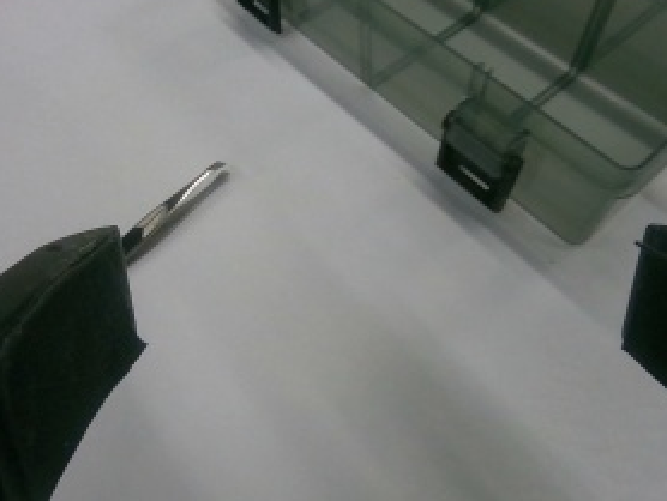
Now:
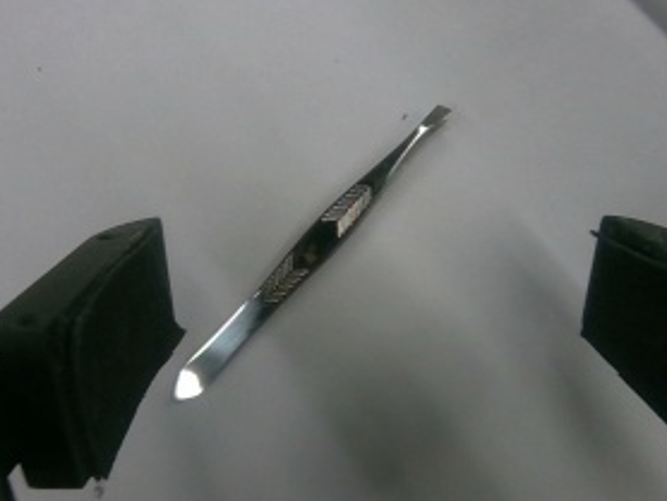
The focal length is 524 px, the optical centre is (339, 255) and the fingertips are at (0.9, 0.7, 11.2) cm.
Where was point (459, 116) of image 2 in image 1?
[237, 171]
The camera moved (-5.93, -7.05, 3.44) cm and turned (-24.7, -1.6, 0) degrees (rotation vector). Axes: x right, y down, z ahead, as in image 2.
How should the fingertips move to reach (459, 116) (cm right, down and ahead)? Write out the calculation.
Same point in image 1: (237, 171)
Lens distortion: small
Without the rotation = (237, 171) rotated by (24.7, 1.6, 0) degrees = (235, -95)
Disparity in x = 235 - 459 = -224 px
Pixels from centre = 235 - 339 = -104 px
Depth = (focal length × move right - pixels from centre × move ahead) / disparity = (524 × (-5.93) - (-104) × 3.44) / (-224) = (-3107.32 - (-357.76)) / (-224) = -2749.56 / (-224) = 12.3 cm
Right of the camera = (x - centre x) × depth / focal length = (459 - 339) × 12.3 / 524 = 2.8 cm
Down from the camera = (y - centre y) × depth / focal length = (116 - 255) × 12.3 / 524 = -3.3 cm
Offset = (right, down, depth) - fingertips = (2.8, -3.3, 12.3) - (0.9, 0.7, 11.2) = (1.9, -4.0, 1.1) cm
Is that point where the fingertips would close? no
